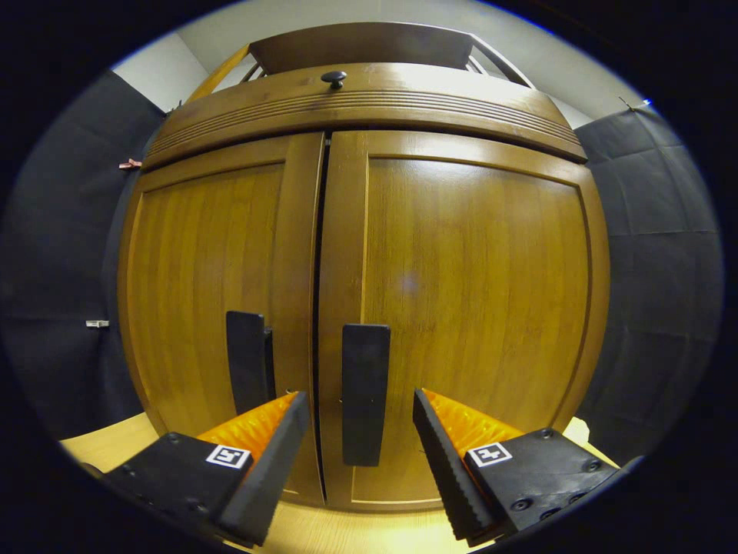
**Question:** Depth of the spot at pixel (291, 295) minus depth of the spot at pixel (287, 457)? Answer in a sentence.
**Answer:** The front-to-back separation from the spot at pixel (287, 457) back to the spot at pixel (291, 295) is 4.1 in.

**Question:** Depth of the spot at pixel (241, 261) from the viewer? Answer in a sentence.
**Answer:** Looking through the camera, the spot at pixel (241, 261) is about 7.5 in away.

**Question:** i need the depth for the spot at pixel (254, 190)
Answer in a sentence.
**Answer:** The camera is separated from the spot at pixel (254, 190) by 7.5 in.

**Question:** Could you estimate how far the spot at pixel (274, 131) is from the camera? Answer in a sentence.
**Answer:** The z-distance from the camera to the spot at pixel (274, 131) is 7.5 in.

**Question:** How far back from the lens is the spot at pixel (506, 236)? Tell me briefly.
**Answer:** The depth of the spot at pixel (506, 236) is 6.9 in.

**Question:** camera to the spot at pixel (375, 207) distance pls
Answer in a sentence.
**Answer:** The scene depth at the spot at pixel (375, 207) is 7.2 in.

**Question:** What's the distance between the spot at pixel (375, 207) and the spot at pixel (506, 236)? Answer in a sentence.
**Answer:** The spot at pixel (375, 207) and the spot at pixel (506, 236) are 4.3 in apart.

